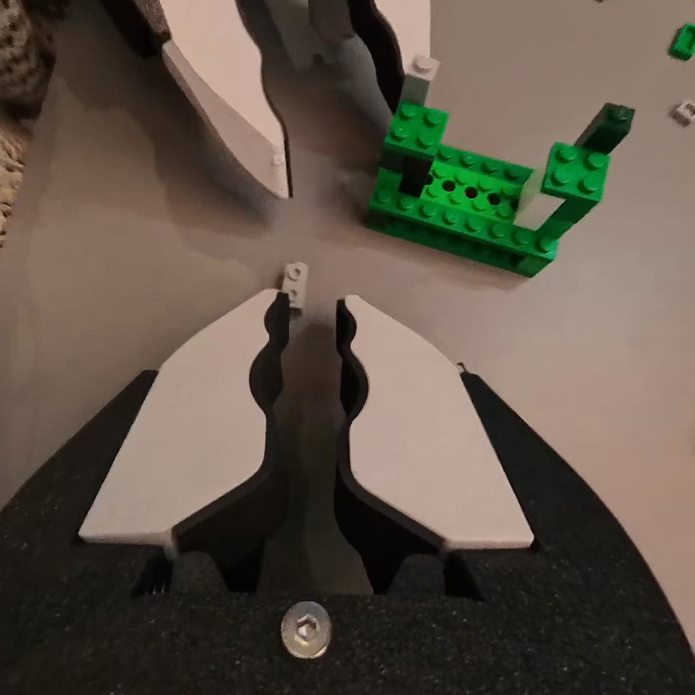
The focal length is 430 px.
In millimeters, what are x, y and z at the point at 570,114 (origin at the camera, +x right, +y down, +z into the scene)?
(89, -97, 182)

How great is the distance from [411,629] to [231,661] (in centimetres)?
2.0

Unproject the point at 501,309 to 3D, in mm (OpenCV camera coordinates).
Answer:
(54, -15, 162)

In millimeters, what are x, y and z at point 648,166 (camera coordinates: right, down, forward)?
(117, -72, 179)

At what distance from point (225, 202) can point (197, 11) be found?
6.3 centimetres

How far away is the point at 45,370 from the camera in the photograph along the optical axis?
5.74 inches

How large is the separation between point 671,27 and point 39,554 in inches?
11.13

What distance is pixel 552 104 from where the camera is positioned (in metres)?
0.183

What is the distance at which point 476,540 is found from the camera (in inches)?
2.60

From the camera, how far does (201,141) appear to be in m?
0.170

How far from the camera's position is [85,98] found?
171 millimetres

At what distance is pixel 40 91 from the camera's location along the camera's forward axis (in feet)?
0.591

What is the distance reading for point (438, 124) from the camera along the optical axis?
13.1cm

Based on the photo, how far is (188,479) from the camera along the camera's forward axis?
0.228ft

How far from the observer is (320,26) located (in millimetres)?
179
